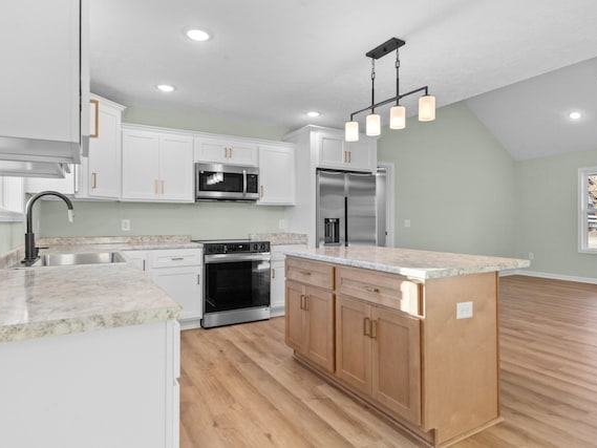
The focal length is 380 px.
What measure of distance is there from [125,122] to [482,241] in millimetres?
6164

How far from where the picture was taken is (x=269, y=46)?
279cm

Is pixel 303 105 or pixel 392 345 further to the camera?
pixel 303 105

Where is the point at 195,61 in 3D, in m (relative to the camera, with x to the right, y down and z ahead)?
(-0.81, -1.28, 3.04)

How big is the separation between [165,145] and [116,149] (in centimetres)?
50

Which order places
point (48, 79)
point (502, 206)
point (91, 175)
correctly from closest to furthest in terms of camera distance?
point (48, 79)
point (91, 175)
point (502, 206)

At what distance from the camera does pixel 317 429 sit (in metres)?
2.05

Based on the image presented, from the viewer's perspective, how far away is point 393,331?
2.01 meters

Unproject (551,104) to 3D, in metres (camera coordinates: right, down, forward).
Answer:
(4.02, -1.90, 5.97)

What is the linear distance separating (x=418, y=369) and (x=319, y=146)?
10.7 feet

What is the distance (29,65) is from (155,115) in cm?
353

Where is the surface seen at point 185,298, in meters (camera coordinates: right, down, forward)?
(-1.15, 0.76, 3.94)

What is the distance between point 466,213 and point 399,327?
5467mm

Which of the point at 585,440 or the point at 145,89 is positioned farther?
the point at 145,89

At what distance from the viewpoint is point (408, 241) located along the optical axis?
597 centimetres

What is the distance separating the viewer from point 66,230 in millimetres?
3934

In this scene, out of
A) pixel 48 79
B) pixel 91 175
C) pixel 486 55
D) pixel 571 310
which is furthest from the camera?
pixel 571 310

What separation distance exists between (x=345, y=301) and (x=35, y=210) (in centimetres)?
311

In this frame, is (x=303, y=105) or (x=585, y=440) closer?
(x=585, y=440)

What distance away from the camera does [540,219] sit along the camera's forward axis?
7.19m

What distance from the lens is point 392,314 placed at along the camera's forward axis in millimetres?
2012

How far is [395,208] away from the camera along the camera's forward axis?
5857 mm

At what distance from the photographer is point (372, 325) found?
2143mm
